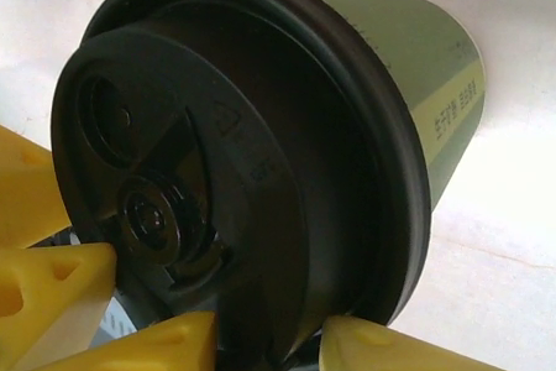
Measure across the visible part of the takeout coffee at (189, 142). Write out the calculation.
Real size: about 7.8 cm
Endpoints: (56, 92), (429, 234)
Apparent size = sqrt((429 - 56)^2 + (234 - 92)^2) = 399 px
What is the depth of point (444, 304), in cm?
20.3
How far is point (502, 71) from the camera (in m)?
0.16
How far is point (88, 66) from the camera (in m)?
0.09
